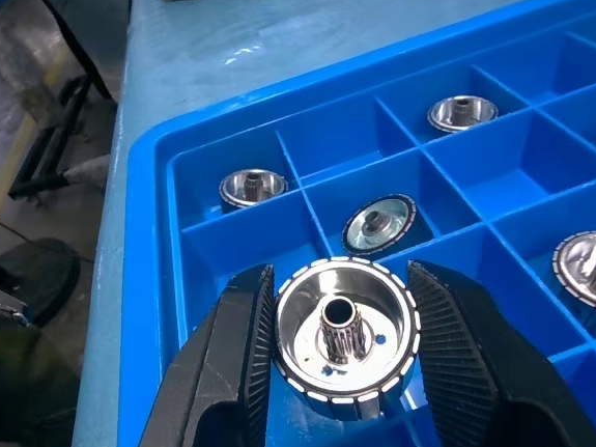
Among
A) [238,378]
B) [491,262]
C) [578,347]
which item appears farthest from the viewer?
[491,262]

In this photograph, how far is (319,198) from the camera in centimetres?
18.7

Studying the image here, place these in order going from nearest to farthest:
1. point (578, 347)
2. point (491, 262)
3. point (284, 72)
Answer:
point (578, 347), point (491, 262), point (284, 72)

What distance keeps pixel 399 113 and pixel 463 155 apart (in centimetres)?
4.8

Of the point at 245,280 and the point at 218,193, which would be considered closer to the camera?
the point at 245,280

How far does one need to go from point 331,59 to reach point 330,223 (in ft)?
0.68

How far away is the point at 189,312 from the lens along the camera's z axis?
14.7 centimetres

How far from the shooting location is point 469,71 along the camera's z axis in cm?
22.1

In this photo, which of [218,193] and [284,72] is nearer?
[218,193]

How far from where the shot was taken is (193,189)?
0.22 m

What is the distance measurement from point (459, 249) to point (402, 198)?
33 mm

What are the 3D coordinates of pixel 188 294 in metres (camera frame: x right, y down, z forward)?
(-0.042, 0.027, 0.154)

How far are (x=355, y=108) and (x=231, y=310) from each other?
16.7cm

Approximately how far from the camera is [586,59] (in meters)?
0.21

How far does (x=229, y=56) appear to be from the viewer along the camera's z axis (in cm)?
40.0

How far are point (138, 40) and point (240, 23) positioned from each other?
134 mm

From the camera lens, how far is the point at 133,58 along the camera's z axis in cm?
45.3

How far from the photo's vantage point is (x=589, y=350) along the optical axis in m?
0.12

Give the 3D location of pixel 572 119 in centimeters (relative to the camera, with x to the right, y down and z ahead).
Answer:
(13.2, -5.0, 19.6)

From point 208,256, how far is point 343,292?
0.324 feet

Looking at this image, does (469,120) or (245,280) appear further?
(469,120)

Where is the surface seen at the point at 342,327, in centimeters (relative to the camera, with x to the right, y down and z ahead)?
(1.0, 2.2, 8.8)

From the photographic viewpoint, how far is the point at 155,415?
0.06m
